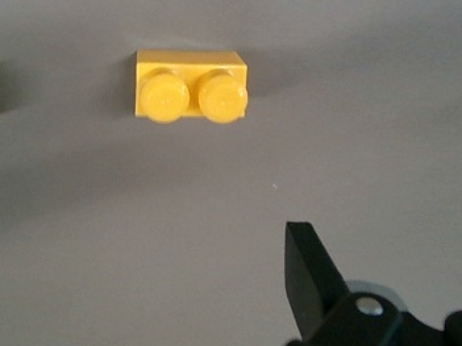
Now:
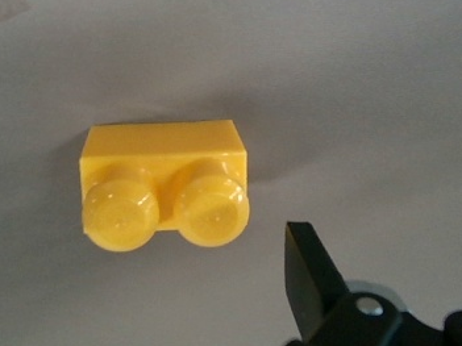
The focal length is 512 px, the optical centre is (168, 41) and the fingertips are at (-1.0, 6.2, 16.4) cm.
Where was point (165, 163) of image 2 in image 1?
[192, 70]
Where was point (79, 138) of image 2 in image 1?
[131, 57]
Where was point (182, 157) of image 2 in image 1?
[203, 67]
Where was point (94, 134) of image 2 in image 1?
[141, 53]
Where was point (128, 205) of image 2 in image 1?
[169, 90]
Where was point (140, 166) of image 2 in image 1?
[176, 69]
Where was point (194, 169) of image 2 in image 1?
[212, 73]
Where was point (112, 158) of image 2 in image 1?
[157, 64]
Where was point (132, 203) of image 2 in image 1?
[171, 87]
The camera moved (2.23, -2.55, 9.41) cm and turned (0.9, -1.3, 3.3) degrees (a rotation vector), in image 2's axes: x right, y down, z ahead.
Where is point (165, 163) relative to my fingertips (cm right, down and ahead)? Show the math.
Match in image 1: (192, 70)
Lens distortion: small
With the camera's turn undone = (192, 70) rotated by (-0.9, 1.3, -3.3) degrees = (206, 76)
Shift in y = 76 - 163 = -87 px
Pixels from centre = 76 - 41 = 35 px
Depth = (focal length * move down - pixels from centre * move ahead) / shift = (512 * (-2.55) - 35 * 9.41) / (-87) = (-1305.6 - 329.35) / (-87) = -1634.95 / (-87) = 18.8 cm
Right of the camera = (x - centre x) * depth / focal length = (165 - 168) * 18.8 / 512 = -0.1 cm
Down from the camera = (y - centre y) * depth / focal length = (163 - 41) * 18.8 / 512 = 4.5 cm
From the fingertips = (right, down, depth) - fingertips = (-0.1, 4.5, 18.8) - (-1.0, 6.2, 16.4) = (0.9, -1.7, 2.4) cm
Would closing now pinch that exact spot? no
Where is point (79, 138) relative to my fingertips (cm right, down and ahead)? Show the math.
Match in image 1: (131, 57)
Lens distortion: small
With the camera's turn undone = (131, 57) rotated by (-0.9, 1.3, -3.3) degrees = (144, 67)
Shift in y = 67 - 138 = -71 px
Pixels from centre = 67 - 41 = 26 px
Depth = (focal length * move down - pixels from centre * move ahead) / shift = (512 * (-2.55) - 26 * 9.41) / (-71) = (-1305.6 - 244.66) / (-71) = -1550.26 / (-71) = 21.8 cm
Right of the camera = (x - centre x) * depth / focal length = (79 - 168) * 21.8 / 512 = -3.8 cm
Down from the camera = (y - centre y) * depth / focal length = (138 - 41) * 21.8 / 512 = 4.1 cm
From the fingertips = (right, down, depth) - fingertips = (-3.8, 4.1, 21.8) - (-1.0, 6.2, 16.4) = (-2.8, -2.1, 5.4) cm
Would closing now pinch that exact spot? no
